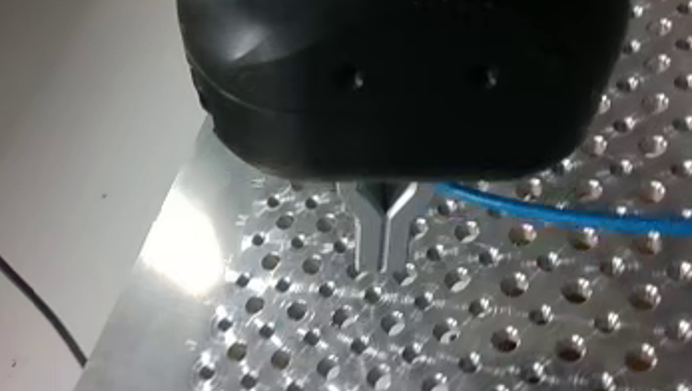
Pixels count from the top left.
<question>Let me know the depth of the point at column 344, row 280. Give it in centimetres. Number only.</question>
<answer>24.2</answer>
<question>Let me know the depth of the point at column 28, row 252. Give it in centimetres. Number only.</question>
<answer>139.5</answer>
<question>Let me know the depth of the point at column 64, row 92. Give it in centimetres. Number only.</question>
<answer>172.7</answer>
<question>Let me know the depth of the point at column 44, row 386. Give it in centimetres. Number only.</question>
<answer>113.4</answer>
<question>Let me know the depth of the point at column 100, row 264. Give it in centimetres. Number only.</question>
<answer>130.0</answer>
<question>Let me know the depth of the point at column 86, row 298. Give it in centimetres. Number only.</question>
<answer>125.4</answer>
